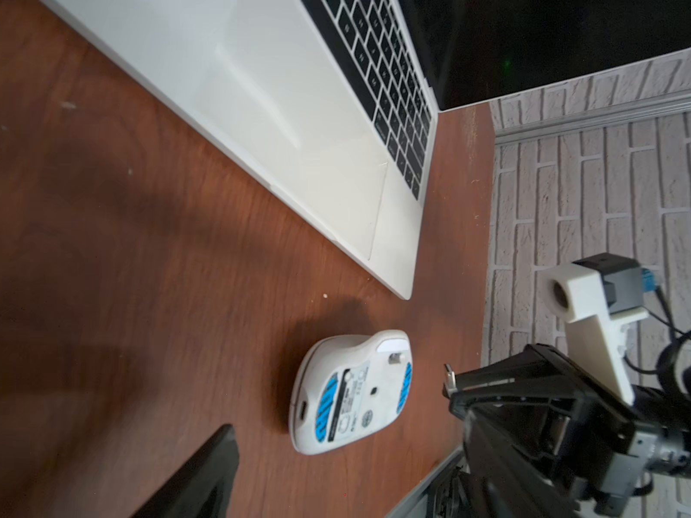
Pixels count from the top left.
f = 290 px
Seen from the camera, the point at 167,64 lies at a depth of 10.2cm.
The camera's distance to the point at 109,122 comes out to 9.3cm.
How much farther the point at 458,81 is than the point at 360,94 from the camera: 9.3cm.
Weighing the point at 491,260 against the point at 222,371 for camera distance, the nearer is the point at 222,371.
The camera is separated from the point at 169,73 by 10.2cm.
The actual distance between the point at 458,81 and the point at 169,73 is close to 27.4cm.
